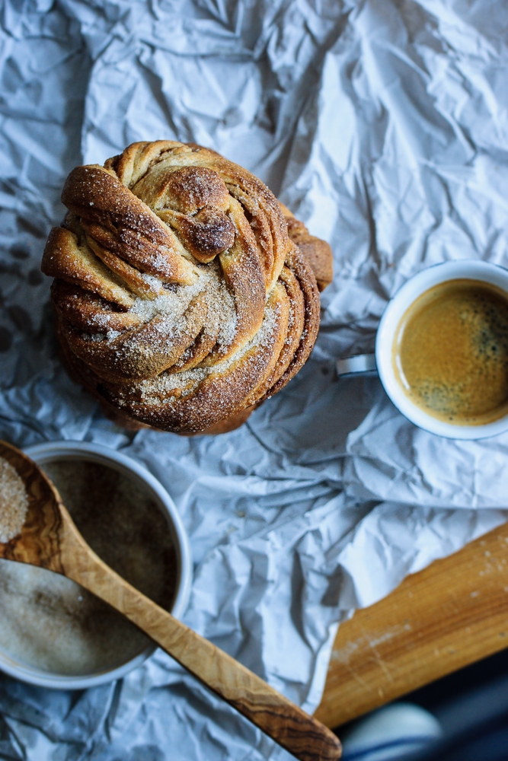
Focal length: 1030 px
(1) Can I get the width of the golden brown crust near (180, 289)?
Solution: 10.5 centimetres or so.
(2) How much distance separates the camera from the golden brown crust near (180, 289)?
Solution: Depth: 36.8 centimetres.
